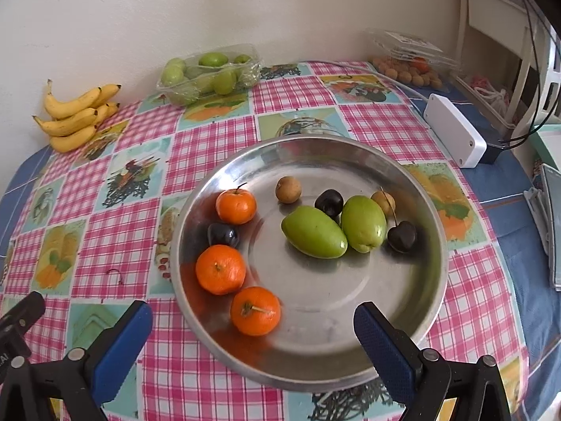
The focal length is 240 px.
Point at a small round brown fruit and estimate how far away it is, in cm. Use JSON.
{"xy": [289, 188], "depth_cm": 22.5}
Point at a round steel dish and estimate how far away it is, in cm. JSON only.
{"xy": [313, 351], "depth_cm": 16.7}
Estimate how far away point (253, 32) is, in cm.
37.0
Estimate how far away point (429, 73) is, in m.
0.319
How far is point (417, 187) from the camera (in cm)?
18.5
